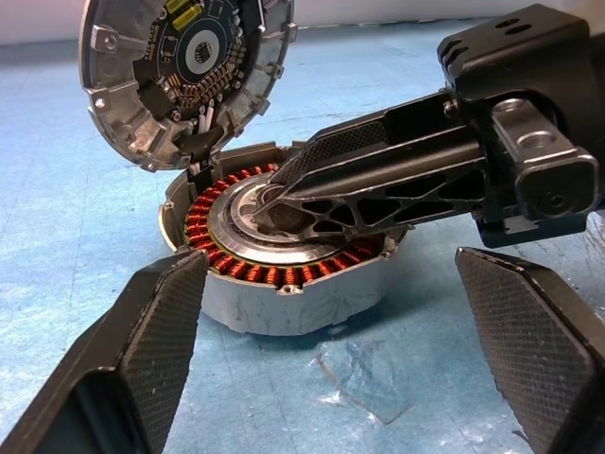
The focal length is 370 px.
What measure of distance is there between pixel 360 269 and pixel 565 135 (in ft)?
0.23

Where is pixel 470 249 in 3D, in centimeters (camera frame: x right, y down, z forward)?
(4.5, 0.4, 9.8)

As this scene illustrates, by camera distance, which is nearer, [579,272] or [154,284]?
[154,284]

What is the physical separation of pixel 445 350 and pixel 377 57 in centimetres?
40.7

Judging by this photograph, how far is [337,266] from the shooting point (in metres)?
0.14

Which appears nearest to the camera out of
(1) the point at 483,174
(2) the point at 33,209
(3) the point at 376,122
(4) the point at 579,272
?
(1) the point at 483,174

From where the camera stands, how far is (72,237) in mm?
192

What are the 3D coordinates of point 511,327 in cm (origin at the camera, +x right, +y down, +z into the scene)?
(4.5, 2.0, 7.8)

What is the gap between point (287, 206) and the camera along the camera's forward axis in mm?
137

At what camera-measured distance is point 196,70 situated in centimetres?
13.8

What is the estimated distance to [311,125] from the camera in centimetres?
29.4

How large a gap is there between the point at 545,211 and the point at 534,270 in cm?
1.7

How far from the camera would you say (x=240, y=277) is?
133mm

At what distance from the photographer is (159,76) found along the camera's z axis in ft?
0.41

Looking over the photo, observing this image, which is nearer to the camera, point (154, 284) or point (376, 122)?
point (154, 284)

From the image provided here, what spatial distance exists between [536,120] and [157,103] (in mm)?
118

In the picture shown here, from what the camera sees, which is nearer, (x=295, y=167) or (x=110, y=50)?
(x=110, y=50)

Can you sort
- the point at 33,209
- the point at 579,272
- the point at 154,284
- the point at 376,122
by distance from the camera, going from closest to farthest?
the point at 154,284, the point at 376,122, the point at 579,272, the point at 33,209

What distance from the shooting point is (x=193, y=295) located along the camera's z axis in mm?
93

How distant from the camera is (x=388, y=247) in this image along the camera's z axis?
5.37 inches

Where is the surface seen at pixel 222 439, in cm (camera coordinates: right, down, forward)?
(-2.5, 6.5, 11.6)

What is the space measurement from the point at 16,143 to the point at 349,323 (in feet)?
0.94

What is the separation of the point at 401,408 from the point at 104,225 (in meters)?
0.17
